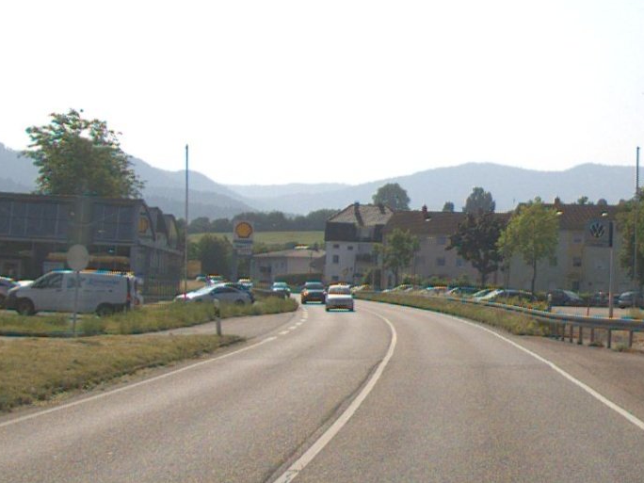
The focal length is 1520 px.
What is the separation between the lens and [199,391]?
80.1 feet

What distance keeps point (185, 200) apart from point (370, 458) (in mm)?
64587

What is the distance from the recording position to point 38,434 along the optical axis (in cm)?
1717

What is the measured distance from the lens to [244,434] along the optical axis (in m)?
16.9

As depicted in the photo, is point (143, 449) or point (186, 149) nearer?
point (143, 449)

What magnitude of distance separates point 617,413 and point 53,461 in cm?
790

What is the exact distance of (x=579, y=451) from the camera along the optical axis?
14.8 m

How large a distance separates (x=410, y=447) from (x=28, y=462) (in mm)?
3589

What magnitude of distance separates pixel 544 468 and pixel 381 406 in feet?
24.7

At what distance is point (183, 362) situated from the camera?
3252cm

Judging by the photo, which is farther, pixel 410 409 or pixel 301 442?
pixel 410 409

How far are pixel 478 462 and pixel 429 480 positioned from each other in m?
1.42

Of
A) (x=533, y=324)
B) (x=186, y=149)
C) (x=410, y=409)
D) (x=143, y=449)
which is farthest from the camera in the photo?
(x=186, y=149)

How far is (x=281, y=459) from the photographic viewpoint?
14.3 metres

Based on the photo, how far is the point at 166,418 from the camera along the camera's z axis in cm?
1892

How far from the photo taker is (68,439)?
16589 millimetres

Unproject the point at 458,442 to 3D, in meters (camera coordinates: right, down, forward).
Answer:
(1.39, 1.98, 15.63)

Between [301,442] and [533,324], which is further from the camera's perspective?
[533,324]

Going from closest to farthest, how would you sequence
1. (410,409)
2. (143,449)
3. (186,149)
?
(143,449) → (410,409) → (186,149)

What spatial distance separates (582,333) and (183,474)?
3365cm

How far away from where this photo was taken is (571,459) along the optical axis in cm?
1408

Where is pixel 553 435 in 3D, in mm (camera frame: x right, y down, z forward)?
(2505, 2018, 16374)

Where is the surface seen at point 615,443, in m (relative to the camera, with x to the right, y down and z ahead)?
(3.01, 1.99, 15.41)
